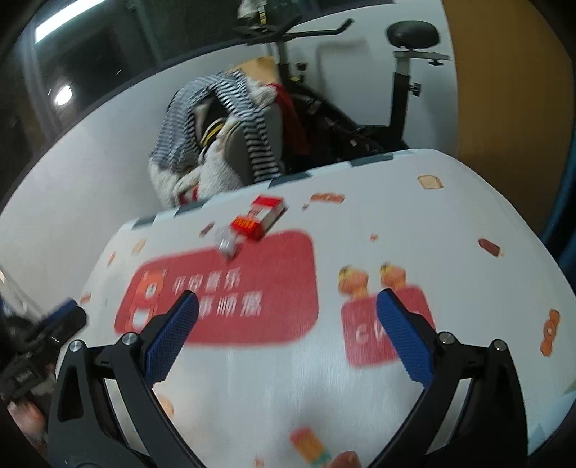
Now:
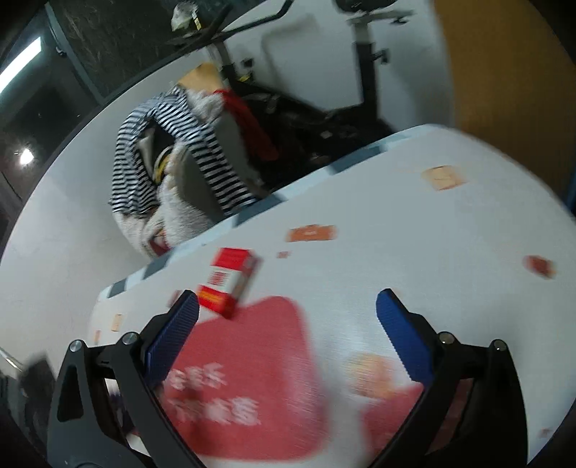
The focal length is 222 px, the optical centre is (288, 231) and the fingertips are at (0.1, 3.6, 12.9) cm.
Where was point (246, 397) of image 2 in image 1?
[255, 293]
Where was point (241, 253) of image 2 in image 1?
[277, 199]
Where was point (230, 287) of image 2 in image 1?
[262, 220]
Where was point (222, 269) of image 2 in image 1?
[259, 208]
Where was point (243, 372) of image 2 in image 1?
[257, 276]
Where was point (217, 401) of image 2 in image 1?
[230, 295]
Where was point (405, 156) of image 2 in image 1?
[406, 164]
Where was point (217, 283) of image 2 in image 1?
[252, 216]
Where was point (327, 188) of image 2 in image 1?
[346, 174]
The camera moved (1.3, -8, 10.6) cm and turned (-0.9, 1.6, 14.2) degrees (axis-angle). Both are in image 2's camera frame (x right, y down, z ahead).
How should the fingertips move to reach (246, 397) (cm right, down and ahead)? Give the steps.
Same point in image 1: (255, 293)
Lens distortion: too large to triangulate
Estimated depth: about 16.8 cm
Right of the camera: about -4.1 cm
Down from the camera: about 16.2 cm
Offset = (right, down, depth) - fingertips = (-4.1, 16.2, 16.8) - (0.1, 3.6, 12.9) = (-4.2, 12.6, 3.9) cm
Between the fingers? no
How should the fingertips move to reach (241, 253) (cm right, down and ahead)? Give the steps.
Same point in image 1: (277, 199)
Lens distortion: small
With the camera's turn undone = (277, 199) rotated by (0.9, -1.6, -14.2) degrees = (263, 200)
Shift in y = 200 - 253 = -53 px
Pixels from centre = 200 - 231 = -31 px
Depth = (focal length * move down - pixels from centre * move ahead) / shift = (222 * (-8) - (-31) * 10.6) / (-53) = (-1776 - (-328.6)) / (-53) = -1447.4 / (-53) = 27.3 cm
Right of the camera: about -5.9 cm
Down from the camera: about 2.9 cm
Offset = (right, down, depth) - fingertips = (-5.9, 2.9, 27.3) - (0.1, 3.6, 12.9) = (-6.0, -0.7, 14.4) cm
Between the fingers? no
